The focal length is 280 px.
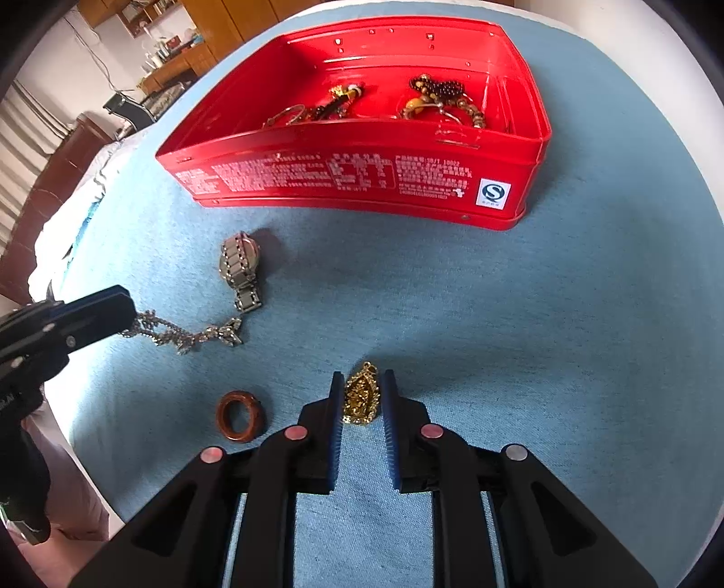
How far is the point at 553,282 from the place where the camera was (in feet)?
0.407

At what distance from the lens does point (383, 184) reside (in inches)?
5.23

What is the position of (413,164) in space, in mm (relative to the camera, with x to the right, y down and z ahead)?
(24, -66, 114)

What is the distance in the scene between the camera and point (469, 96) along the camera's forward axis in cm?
18.3

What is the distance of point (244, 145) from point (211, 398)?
14.3 cm

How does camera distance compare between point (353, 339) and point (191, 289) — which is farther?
point (191, 289)

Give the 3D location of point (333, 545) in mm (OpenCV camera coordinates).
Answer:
(-14, 120, 102)

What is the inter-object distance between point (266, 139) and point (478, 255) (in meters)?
0.125

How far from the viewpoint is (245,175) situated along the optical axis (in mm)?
146

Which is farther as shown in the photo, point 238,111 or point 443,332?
point 238,111

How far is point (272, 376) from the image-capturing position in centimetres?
13.8

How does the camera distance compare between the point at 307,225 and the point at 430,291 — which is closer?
the point at 430,291

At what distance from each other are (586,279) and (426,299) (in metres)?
0.098

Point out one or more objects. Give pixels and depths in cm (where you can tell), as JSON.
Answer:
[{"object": "brown ring", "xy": [240, 415]}, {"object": "silver chain", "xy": [181, 335]}, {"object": "gold pendant", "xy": [360, 398], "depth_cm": 12.1}, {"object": "red tin", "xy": [362, 181], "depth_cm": 13.4}, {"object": "silver watch", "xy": [240, 267], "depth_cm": 14.9}]

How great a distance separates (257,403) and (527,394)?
0.135 meters

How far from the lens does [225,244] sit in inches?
6.25

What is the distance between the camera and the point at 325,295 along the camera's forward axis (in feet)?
0.480

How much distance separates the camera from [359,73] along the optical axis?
226 mm
